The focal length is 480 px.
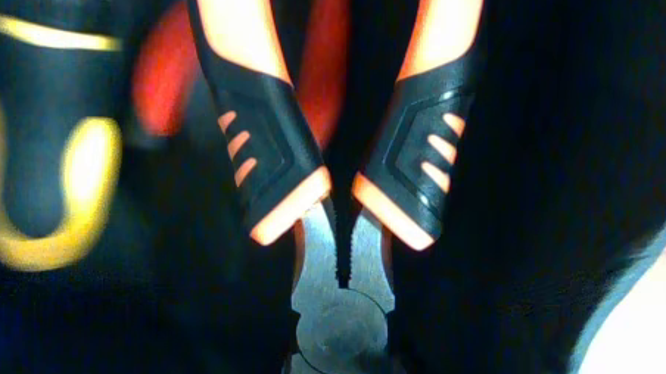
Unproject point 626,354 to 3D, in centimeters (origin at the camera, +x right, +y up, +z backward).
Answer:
(10.2, -5.8, -16.1)

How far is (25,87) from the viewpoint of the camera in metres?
0.115

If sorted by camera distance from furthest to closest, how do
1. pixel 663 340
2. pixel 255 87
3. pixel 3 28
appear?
pixel 663 340 → pixel 3 28 → pixel 255 87

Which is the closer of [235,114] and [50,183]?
[235,114]

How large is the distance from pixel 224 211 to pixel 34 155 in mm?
52

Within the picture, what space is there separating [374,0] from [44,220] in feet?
0.330

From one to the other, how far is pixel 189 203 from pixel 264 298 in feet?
0.130

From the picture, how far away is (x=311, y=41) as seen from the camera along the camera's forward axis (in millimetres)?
120

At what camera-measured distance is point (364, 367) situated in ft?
0.289

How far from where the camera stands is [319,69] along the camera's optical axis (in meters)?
0.122

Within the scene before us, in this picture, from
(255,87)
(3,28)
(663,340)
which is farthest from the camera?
(663,340)

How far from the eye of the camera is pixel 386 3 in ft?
0.391

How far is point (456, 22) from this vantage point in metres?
0.076

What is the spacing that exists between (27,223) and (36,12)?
5.2 centimetres

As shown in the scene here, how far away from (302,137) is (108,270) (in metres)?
0.113

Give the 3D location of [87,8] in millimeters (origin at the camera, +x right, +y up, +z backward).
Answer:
(-57, 42, -113)

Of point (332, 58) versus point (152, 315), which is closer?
point (332, 58)

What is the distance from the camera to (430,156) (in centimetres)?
7.9

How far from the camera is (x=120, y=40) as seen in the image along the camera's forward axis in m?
0.127

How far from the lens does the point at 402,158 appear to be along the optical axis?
7.9cm

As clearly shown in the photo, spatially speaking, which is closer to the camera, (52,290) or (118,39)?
(118,39)

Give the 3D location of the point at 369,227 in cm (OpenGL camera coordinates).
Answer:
(0.7, -0.7, -8.6)
